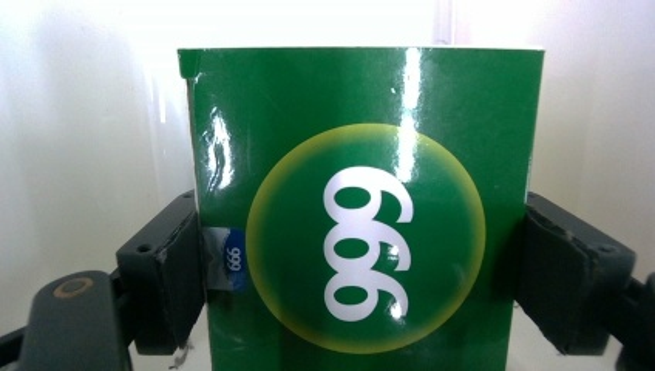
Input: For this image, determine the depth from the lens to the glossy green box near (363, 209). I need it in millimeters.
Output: 75
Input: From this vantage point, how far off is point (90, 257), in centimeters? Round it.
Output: 17
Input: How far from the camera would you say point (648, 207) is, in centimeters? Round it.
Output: 21
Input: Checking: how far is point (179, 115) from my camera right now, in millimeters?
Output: 168
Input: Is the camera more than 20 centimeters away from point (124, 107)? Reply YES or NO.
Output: NO
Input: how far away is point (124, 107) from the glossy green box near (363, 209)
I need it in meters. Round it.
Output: 0.14
